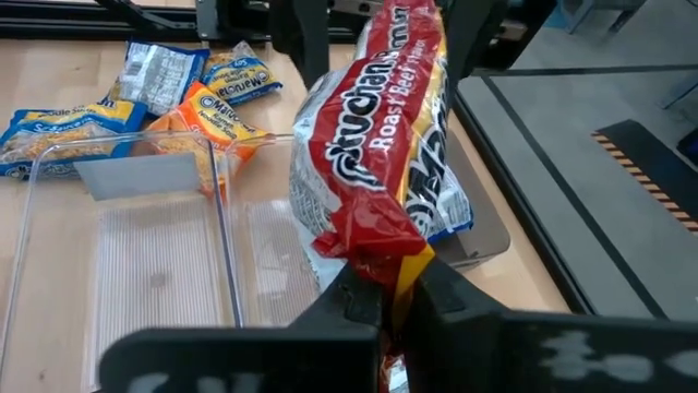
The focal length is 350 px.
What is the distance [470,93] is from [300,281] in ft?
6.713

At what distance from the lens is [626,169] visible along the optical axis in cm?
204.8

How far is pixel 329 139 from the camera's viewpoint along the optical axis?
0.312 feet

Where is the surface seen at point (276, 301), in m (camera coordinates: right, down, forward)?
(-0.081, 0.120, 0.398)

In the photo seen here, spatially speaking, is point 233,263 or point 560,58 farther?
point 560,58

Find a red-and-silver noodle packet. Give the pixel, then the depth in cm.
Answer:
[375, 153], 9.0 cm

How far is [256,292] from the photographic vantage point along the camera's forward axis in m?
0.399

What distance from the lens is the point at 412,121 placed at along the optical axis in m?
0.099

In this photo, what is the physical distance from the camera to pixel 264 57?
630mm

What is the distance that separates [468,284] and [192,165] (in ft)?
1.325

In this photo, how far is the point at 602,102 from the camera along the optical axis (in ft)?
7.897

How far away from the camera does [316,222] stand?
0.095 metres

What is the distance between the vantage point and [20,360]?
32.2 centimetres

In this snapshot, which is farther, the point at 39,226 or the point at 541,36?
the point at 541,36

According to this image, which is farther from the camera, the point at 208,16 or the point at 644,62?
the point at 644,62

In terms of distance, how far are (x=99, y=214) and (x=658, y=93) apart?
3.505m

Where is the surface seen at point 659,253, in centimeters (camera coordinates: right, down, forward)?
(153.2, 29.2, 173.6)

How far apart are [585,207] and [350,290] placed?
2.119 metres
